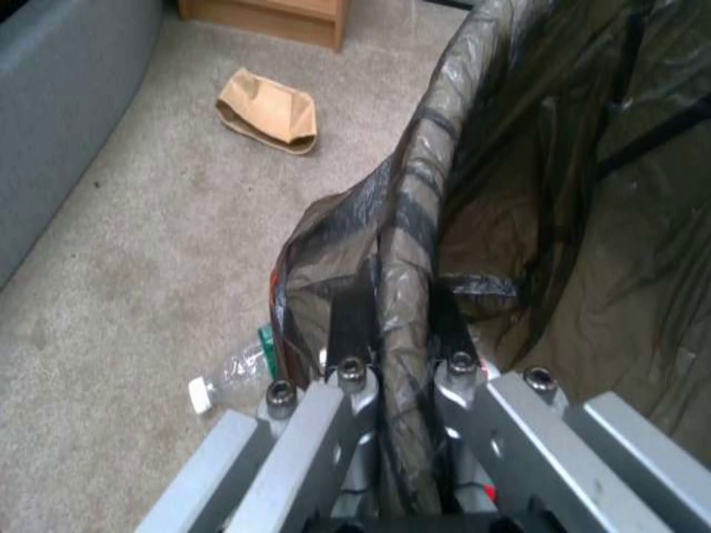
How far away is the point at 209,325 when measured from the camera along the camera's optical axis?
0.53m

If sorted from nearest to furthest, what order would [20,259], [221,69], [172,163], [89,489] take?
[89,489] < [20,259] < [172,163] < [221,69]

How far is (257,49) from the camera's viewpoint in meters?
0.87

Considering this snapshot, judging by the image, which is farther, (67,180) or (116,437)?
(67,180)

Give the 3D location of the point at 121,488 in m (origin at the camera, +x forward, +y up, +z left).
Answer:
(0.419, -0.189, 0.272)

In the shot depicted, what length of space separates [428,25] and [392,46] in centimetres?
15.4

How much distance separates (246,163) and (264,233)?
0.14 m

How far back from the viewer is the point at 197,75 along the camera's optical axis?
0.79 metres

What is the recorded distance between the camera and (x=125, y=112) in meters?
0.69

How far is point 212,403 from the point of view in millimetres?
449

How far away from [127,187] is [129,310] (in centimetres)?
18.9

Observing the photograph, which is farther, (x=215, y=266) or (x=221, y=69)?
(x=221, y=69)

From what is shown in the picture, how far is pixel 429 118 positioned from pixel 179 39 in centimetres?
90.9

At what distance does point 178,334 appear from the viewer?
51.4 centimetres

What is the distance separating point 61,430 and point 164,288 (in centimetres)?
17.8

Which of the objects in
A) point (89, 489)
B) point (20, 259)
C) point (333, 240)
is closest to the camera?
point (333, 240)

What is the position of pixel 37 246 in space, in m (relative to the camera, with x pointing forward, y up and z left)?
(0.540, 0.027, 0.477)

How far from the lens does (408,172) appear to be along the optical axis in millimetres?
120

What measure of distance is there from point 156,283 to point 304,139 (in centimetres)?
33.9

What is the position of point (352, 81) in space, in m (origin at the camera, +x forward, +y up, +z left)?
(0.852, 0.328, 0.012)

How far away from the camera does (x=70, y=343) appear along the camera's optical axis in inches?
19.08

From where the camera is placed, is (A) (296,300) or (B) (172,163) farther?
(B) (172,163)

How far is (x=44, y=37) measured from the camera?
1.639 feet
